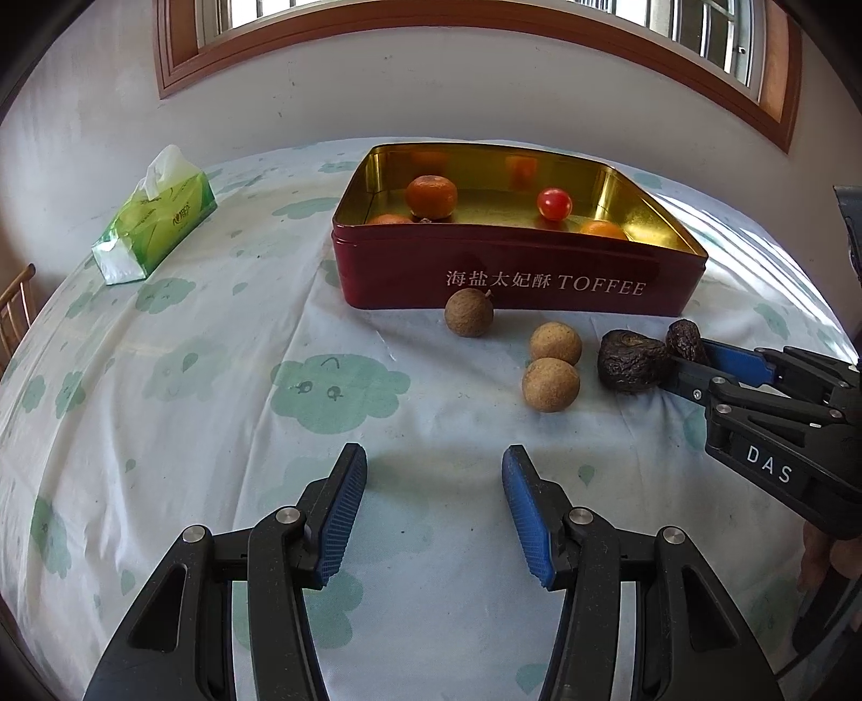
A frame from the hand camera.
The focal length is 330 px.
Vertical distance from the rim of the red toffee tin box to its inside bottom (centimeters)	4.8
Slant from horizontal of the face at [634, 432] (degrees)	0
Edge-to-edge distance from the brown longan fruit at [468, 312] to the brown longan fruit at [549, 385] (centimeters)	3.3
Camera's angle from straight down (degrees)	41
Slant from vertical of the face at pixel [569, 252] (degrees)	3
